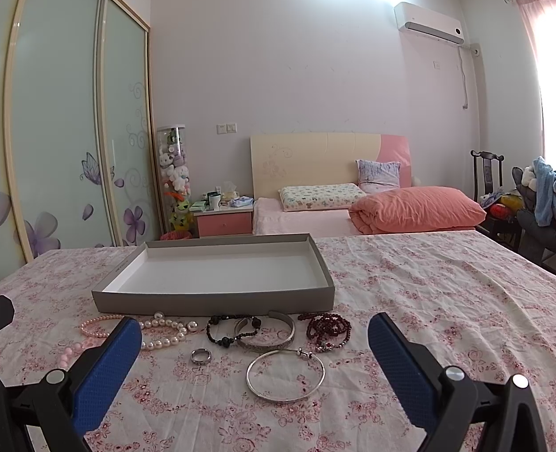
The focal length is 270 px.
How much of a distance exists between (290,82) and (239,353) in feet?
7.855

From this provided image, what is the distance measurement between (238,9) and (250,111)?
3.527 ft

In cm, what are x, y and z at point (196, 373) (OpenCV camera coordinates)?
(-7.6, 14.1, 22.6)

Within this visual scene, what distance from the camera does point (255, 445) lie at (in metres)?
0.153

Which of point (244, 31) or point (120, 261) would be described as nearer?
point (120, 261)

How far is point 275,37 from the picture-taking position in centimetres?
205.7

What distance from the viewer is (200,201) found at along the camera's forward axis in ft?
7.490

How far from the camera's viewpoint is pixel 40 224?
871 mm

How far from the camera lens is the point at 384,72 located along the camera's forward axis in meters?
2.196

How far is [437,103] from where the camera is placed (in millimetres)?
2296

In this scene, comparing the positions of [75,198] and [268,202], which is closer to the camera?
[75,198]

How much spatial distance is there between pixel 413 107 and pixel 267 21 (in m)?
1.614

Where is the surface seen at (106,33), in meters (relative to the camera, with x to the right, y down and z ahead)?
(-1.123, -1.347, 1.238)

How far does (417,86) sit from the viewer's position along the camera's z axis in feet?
7.357

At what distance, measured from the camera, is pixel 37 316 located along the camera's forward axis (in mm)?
282

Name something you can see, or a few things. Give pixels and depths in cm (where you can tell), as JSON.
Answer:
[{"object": "grey shallow box", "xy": [211, 301], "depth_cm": 31.0}, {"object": "bed", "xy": [344, 212], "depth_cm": 190.8}, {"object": "black bead bracelet", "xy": [230, 330]}, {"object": "table", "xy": [455, 306], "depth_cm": 30.2}, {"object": "dark red bead bracelet", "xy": [324, 327]}, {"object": "silver cuff", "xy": [266, 333], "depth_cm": 28.7}]

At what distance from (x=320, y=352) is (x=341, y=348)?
23 mm

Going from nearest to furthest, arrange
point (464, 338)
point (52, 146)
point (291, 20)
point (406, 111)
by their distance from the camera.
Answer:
1. point (464, 338)
2. point (52, 146)
3. point (291, 20)
4. point (406, 111)
